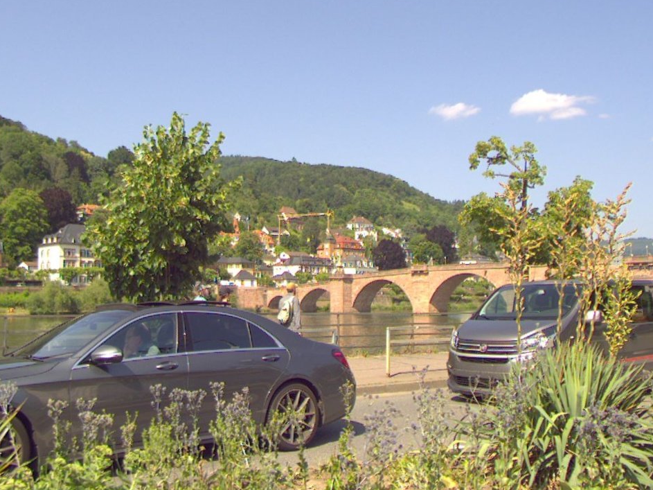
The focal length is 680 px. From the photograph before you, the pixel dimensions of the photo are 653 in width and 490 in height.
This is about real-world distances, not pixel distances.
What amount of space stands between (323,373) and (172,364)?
1.94 metres

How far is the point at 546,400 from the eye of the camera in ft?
14.8

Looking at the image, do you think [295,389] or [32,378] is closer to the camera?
[32,378]

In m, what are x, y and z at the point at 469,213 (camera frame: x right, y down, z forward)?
(4.34, -0.91, 21.98)

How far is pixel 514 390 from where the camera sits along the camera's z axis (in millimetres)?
4291

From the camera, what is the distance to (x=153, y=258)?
476 inches

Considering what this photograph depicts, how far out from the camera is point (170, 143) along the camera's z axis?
487 inches

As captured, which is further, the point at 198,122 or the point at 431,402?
the point at 198,122

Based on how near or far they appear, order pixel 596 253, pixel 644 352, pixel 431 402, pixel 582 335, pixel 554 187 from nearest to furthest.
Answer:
pixel 582 335 → pixel 596 253 → pixel 431 402 → pixel 644 352 → pixel 554 187

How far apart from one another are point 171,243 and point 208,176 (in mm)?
1367

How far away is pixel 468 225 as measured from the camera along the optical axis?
21970 millimetres

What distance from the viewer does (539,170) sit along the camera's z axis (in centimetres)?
2016

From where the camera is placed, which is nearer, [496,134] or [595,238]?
[595,238]

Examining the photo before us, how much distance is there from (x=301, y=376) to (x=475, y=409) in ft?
11.3

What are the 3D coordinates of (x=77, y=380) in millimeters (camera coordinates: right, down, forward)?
(-2116, 1105, 5526)

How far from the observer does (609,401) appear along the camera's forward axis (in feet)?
14.6

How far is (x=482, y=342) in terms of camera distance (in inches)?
423

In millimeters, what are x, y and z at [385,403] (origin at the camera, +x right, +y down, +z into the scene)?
(857, 2286, 10443)

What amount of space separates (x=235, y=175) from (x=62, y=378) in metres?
7.71

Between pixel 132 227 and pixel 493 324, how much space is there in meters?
6.77

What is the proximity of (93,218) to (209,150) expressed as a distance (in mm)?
2513

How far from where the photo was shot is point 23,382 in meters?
5.29

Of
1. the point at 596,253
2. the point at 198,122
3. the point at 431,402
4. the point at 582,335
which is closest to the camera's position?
the point at 582,335
